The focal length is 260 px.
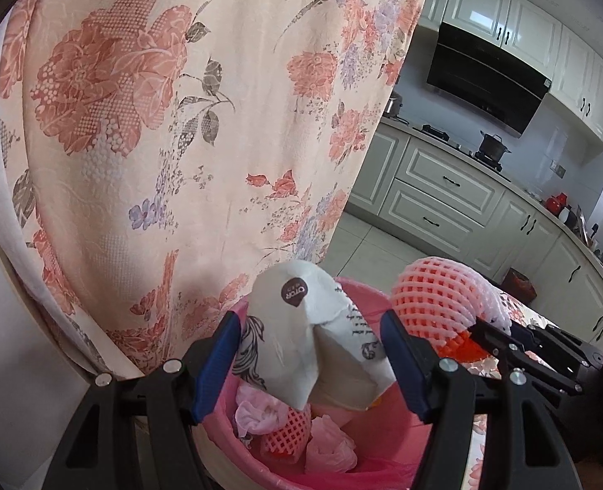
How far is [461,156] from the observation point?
134.5 cm

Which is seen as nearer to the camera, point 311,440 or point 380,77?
point 311,440

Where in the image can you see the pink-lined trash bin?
(279, 486)

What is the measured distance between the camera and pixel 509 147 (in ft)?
4.86

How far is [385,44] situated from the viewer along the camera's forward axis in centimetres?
37.8

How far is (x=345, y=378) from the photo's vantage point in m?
0.10

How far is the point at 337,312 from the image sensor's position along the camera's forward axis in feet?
0.35

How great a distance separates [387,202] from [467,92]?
1155 millimetres

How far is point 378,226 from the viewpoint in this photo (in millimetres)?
1873

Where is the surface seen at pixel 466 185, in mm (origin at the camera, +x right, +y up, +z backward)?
(1085, 398, -1417)

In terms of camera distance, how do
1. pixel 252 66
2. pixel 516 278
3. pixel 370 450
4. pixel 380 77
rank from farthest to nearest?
pixel 516 278, pixel 380 77, pixel 370 450, pixel 252 66

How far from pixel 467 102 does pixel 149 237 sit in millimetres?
2252

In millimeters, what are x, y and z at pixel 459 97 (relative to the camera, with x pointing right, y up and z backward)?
(1236, 1188, -1507)

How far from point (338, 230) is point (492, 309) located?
1.60 meters

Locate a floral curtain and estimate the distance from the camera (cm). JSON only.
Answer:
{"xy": [166, 122], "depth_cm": 13.5}

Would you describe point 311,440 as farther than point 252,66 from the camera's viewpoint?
Yes

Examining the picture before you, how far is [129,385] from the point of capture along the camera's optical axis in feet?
0.21

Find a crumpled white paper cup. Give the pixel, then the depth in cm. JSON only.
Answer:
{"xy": [308, 331], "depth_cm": 10.0}

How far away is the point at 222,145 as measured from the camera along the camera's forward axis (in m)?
0.22

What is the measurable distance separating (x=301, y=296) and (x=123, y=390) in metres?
0.08
